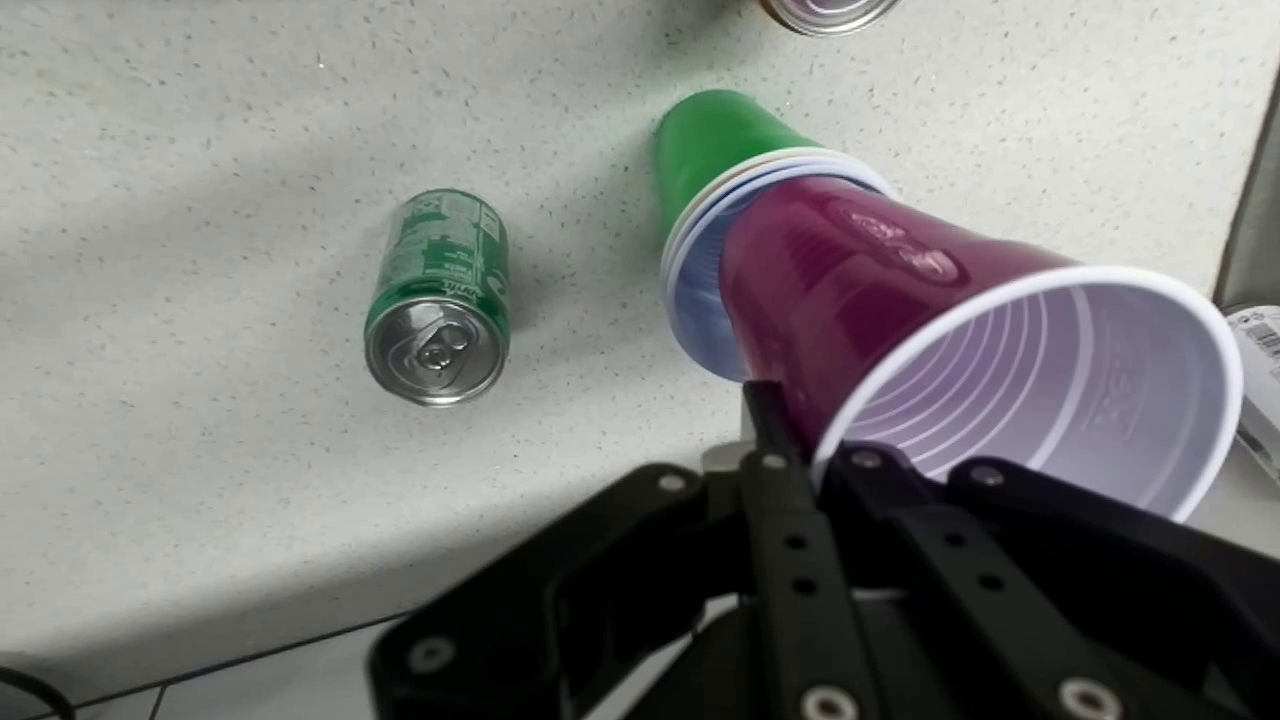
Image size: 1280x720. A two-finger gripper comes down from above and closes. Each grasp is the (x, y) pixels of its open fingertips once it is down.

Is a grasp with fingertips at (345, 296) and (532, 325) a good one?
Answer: Yes

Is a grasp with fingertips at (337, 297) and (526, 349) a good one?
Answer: Yes

